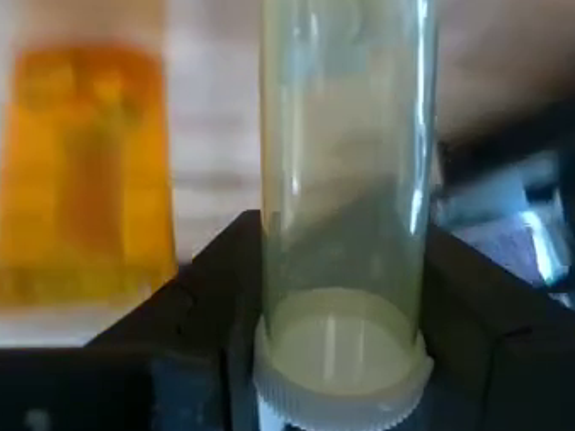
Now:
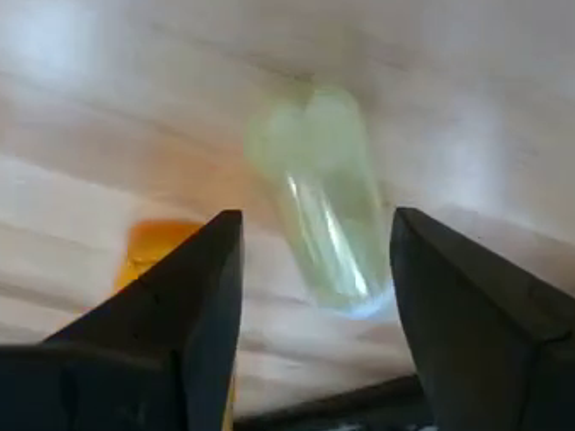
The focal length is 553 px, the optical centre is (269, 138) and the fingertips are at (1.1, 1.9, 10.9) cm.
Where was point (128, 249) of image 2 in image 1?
[14, 83]
